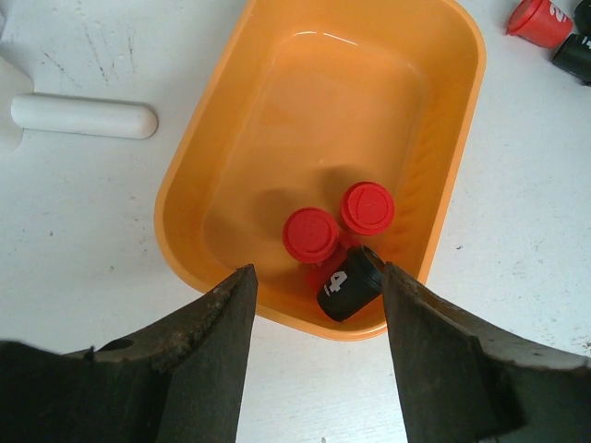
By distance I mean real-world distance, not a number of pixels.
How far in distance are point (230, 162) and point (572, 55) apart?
0.30 meters

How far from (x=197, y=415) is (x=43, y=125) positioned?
0.931 feet

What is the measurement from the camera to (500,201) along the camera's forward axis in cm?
29.1

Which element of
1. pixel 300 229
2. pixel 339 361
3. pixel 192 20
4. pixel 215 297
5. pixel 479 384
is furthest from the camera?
pixel 192 20

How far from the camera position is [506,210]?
29.0 centimetres

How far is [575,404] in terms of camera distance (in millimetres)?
41

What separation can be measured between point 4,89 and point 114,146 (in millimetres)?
80

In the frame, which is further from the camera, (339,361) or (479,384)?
(339,361)

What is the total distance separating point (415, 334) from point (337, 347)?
17.7 centimetres

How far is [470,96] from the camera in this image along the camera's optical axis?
0.23 m

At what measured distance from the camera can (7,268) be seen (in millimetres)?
258

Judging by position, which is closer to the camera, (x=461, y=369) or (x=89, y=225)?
(x=461, y=369)

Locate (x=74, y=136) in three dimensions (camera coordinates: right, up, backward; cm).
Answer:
(-17.3, 6.8, -27.9)

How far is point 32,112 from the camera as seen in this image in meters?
0.27

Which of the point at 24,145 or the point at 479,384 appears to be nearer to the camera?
the point at 479,384

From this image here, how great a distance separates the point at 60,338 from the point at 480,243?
31.9 cm

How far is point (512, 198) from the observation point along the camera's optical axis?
0.29m

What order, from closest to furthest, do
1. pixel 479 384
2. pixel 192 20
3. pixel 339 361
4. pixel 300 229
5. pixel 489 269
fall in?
pixel 479 384, pixel 300 229, pixel 339 361, pixel 489 269, pixel 192 20

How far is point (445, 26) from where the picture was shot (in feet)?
0.84

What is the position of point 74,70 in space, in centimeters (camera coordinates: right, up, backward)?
(-18.0, 12.3, -29.0)

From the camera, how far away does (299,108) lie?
0.954 feet

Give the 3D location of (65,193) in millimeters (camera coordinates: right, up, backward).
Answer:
(-175, 22, -271)

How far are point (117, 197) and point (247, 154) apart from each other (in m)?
0.10
